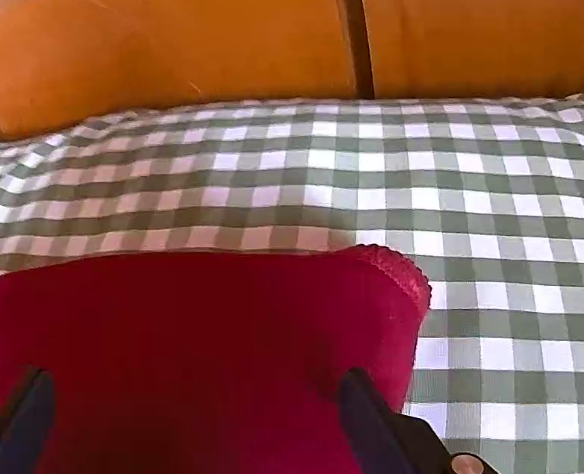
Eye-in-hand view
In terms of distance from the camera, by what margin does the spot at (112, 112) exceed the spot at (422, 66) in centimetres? 6.1 centimeters, approximately.
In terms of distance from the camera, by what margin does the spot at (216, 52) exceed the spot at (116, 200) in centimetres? 7.5 centimeters, approximately.
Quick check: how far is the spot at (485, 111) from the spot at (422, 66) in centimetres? Around 8.5 centimeters.
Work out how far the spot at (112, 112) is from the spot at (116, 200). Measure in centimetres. ~16.8 centimeters
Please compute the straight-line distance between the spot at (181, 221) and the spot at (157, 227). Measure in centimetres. 1.5 centimeters or so.
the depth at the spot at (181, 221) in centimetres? Somewhere near 26.0 centimeters.
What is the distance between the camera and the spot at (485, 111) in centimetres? Somewhere near 28.4 centimeters.
